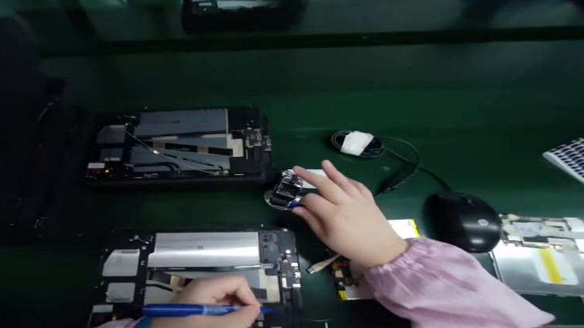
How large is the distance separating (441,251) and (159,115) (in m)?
0.416

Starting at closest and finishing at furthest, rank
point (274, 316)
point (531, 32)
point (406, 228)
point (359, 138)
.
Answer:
point (274, 316), point (406, 228), point (359, 138), point (531, 32)

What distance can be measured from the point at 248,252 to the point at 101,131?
12.36 inches

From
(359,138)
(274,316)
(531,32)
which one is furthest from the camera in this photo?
(531,32)

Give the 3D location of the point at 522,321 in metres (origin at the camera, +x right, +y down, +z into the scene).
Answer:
(0.191, 0.178, 0.237)

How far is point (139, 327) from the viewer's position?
0.176 m

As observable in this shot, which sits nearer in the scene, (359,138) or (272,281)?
(272,281)

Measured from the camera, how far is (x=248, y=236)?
30.5 centimetres

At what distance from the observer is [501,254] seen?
389 mm

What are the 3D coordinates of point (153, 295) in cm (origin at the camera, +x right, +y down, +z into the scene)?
(-15.4, 19.7, 23.0)

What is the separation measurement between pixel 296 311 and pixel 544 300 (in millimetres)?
319

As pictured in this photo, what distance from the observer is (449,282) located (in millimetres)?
237

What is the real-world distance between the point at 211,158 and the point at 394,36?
1.389 meters

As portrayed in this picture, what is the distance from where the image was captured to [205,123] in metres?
0.379

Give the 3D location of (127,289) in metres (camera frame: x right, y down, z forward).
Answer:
(-0.186, 0.189, 0.226)

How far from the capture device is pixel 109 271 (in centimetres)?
23.5

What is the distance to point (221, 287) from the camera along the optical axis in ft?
0.657

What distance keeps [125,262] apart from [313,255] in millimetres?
251

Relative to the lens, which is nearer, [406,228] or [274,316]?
[274,316]

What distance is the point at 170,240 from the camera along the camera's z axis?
0.276 metres

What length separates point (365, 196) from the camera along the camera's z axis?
1.017 feet

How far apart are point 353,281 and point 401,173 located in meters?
0.229
